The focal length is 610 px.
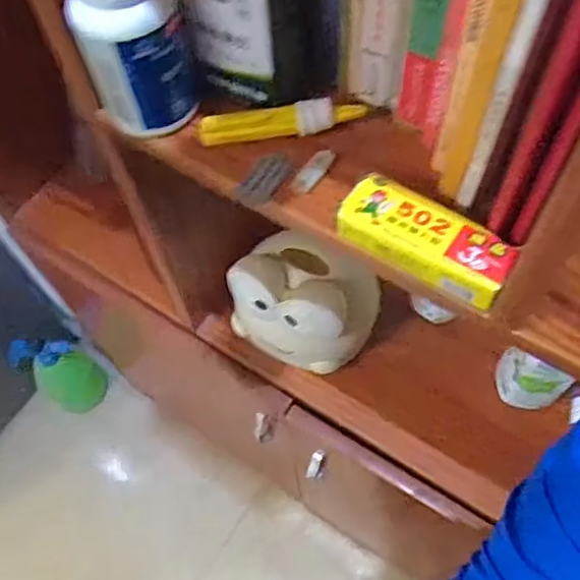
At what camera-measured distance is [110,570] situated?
1362 millimetres

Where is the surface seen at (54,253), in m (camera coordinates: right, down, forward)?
(-0.327, -0.050, 0.853)

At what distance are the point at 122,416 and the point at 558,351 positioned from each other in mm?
1267

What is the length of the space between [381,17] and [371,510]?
1.022 metres

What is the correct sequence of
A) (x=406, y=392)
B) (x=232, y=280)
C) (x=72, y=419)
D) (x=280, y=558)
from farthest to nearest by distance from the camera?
1. (x=72, y=419)
2. (x=280, y=558)
3. (x=406, y=392)
4. (x=232, y=280)

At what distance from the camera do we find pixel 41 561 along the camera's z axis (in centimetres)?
135.9

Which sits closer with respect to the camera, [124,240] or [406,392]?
[406,392]

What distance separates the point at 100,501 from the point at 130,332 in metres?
0.394

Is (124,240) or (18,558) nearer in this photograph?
(124,240)

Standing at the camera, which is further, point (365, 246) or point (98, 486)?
point (98, 486)

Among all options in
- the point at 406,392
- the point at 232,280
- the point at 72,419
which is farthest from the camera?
the point at 72,419

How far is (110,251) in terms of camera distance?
87.4 centimetres

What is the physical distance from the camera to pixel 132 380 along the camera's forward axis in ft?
4.751

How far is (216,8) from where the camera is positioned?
1.206 ft

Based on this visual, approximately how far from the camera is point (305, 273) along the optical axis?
0.650 m

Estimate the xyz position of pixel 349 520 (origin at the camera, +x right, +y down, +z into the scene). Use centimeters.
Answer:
(11.9, 46.1, 122.8)

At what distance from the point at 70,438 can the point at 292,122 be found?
1.253m

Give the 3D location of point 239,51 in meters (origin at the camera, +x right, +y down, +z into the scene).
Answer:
(-0.032, -0.150, 0.386)

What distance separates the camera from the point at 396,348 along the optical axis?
29.47 inches

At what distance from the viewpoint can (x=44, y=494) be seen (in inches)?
55.94

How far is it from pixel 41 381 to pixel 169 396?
29.0 cm

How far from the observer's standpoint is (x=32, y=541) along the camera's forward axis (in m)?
1.383

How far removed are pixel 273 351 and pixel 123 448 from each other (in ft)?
2.774
